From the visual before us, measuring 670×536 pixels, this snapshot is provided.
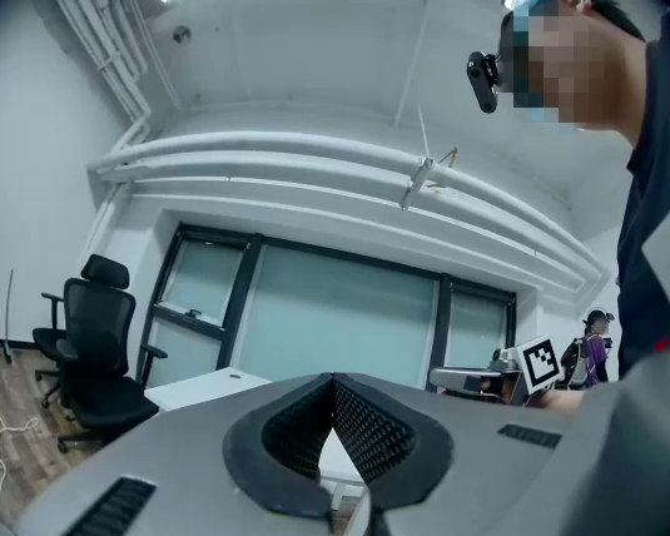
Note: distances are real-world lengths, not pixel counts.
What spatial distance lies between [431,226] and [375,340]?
1.02 metres

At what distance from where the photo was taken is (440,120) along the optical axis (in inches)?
62.03

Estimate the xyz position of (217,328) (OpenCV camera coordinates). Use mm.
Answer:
(-984, 499, 1376)

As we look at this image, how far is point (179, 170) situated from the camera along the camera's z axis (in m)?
1.17

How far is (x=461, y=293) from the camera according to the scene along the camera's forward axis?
1.61 metres

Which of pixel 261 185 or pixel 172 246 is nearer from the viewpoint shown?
pixel 261 185

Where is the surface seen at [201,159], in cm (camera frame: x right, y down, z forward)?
(-97.4, -81.2, 112.0)

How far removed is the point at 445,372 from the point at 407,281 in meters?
1.49

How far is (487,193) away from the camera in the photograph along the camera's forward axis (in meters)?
0.91

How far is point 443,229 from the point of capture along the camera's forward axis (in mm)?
1361

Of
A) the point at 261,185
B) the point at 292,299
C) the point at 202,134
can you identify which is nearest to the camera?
the point at 202,134

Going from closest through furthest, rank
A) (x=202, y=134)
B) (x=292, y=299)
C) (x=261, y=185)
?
1. (x=202, y=134)
2. (x=261, y=185)
3. (x=292, y=299)

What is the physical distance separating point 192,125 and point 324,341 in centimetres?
284.8

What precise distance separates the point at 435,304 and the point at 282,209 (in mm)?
1538

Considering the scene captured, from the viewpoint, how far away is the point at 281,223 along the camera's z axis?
1378mm

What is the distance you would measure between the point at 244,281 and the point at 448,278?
70.81 inches

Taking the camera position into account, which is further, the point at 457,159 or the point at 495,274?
the point at 457,159

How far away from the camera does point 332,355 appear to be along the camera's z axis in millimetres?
1436

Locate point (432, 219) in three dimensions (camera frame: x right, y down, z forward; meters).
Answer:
(0.732, -0.368, 1.322)

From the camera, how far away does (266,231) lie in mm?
1545

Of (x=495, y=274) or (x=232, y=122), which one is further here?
(x=232, y=122)

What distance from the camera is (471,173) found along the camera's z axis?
62.22 inches

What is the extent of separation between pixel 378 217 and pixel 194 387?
4.985 ft
